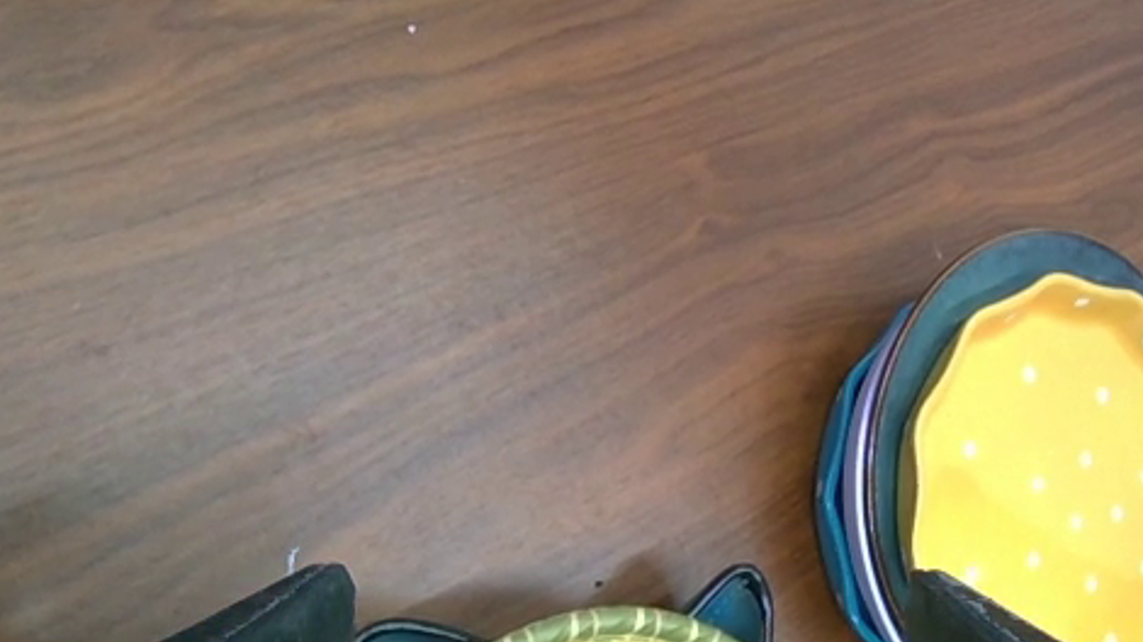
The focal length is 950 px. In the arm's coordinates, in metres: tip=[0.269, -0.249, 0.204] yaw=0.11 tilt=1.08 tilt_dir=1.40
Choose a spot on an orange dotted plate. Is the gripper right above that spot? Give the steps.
Orange dotted plate: pixel (1066, 455)
Where the gripper would land: (377, 589)
Gap right in the picture ≈ 0.278 m
Gap up in the picture ≈ 0.060 m
Picture right, in the arm's axes = (cos(yaw), sin(yaw)) = (cos(0.11), sin(0.11)) = (0.994, 0.110)
Picture up, in the arm's axes = (-sin(yaw), cos(yaw)) = (-0.110, 0.994)
Move = gap right × picture right + gap up × picture up = 0.278 × (0.994, 0.110) + 0.060 × (-0.110, 0.994) = (0.270, 0.090) m
Target = tip + move = (0.269, -0.249) + (0.270, 0.090) = (0.539, -0.159) m
Distance to move = √(0.270² + 0.090²) = 0.285 m
Lined up (within 0.02 m)? 0.285 ≥ 0.02, so no
